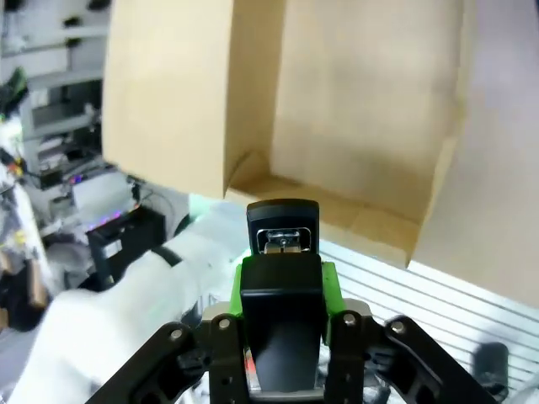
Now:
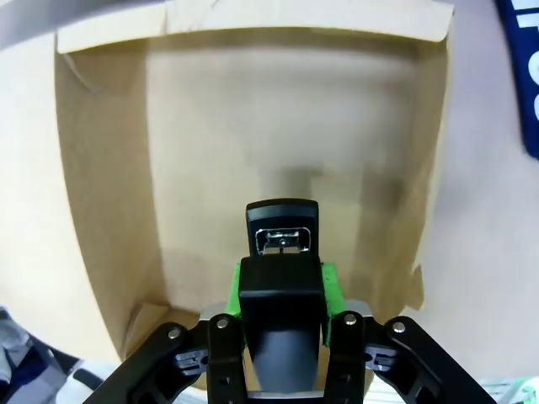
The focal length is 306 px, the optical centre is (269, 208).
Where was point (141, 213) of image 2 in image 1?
[267, 82]
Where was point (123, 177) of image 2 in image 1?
[262, 50]
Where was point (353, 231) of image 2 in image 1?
[424, 111]
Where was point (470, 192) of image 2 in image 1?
[511, 95]
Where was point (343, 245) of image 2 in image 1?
[416, 122]
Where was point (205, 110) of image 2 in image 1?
[327, 16]
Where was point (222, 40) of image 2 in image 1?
out of view
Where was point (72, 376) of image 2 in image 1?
[149, 251]
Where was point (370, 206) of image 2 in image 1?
[437, 93]
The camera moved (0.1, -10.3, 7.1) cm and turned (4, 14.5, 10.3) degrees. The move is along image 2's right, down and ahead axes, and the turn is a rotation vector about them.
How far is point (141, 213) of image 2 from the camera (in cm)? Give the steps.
In image 1: (267, 82)
Lens distortion: too large to triangulate
Estimated depth ≈ 22.2 cm
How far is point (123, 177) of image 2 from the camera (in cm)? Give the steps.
In image 1: (262, 50)
Lens distortion: too large to triangulate
Estimated depth ≈ 19.6 cm
